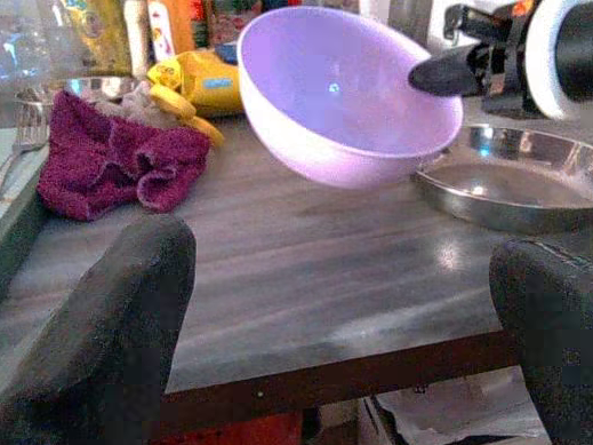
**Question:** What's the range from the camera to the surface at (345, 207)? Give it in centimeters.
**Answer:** approx. 31.9 cm

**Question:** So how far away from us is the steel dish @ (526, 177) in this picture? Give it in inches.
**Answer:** approx. 13.8 in

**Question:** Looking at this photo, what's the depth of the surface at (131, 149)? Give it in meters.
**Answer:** approx. 0.348 m

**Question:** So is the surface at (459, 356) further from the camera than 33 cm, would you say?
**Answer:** no

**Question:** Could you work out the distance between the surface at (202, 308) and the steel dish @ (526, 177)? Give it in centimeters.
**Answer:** approx. 26.4 cm

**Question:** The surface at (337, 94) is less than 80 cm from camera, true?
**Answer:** yes

